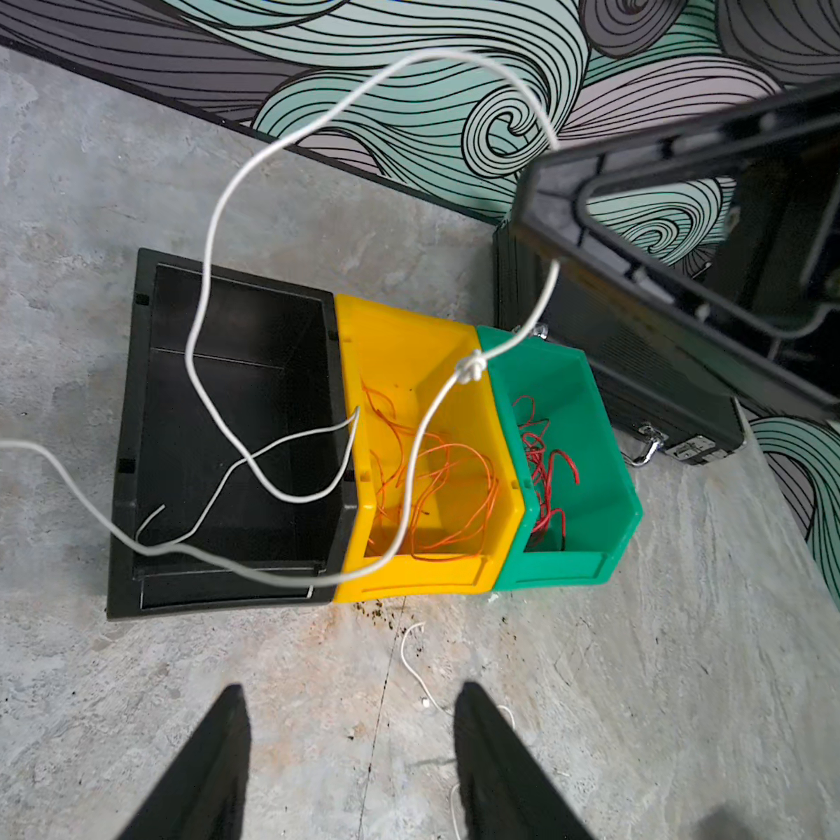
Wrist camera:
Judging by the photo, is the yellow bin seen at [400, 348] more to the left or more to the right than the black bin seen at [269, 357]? right
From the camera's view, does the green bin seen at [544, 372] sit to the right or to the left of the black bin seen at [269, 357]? right
